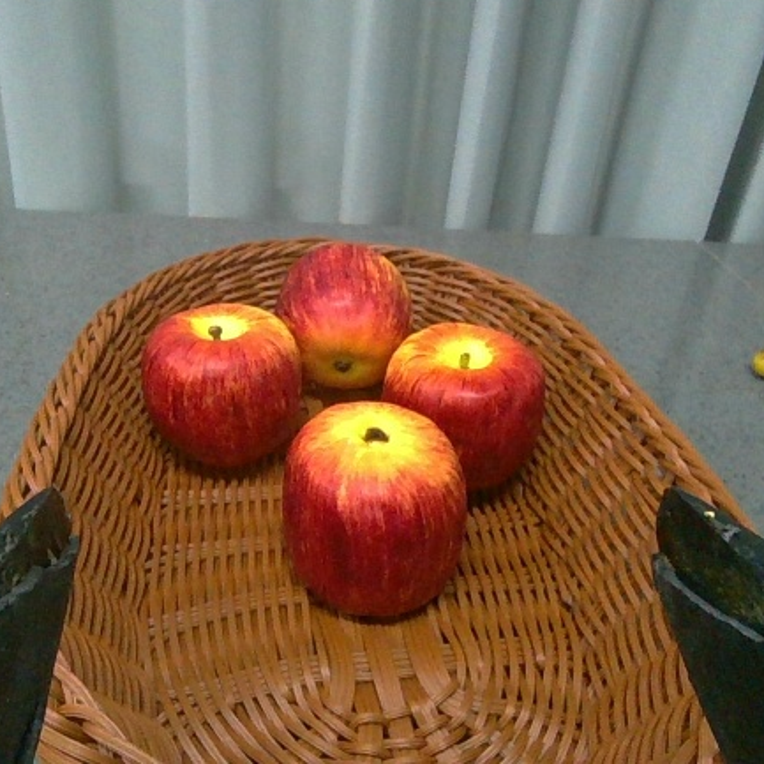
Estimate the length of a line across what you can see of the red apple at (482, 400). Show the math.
Physical span ≈ 6.9 cm
Endpoints: (417, 331), (531, 452)
Span in the image = sqrt((531 - 417)^2 + (452 - 331)^2) = 166 px
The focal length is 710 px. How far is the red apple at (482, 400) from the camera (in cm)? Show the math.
Distance from the camera = focal length * physical span / span in the image = 710 * 6.9 / 166 = 29.5 cm
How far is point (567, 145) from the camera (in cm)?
61.3
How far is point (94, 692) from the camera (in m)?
0.18
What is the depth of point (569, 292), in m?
0.54
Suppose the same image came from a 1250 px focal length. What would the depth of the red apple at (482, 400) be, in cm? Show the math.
Distance from the camera = focal length * physical span / span in the image = 1250 * 6.9 / 166 = 52.0 cm
